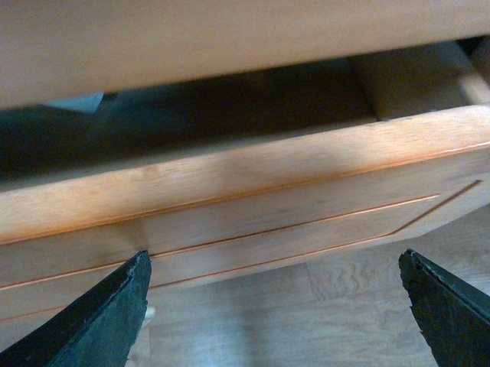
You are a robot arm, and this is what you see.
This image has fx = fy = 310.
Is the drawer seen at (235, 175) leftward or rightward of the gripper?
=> Left.
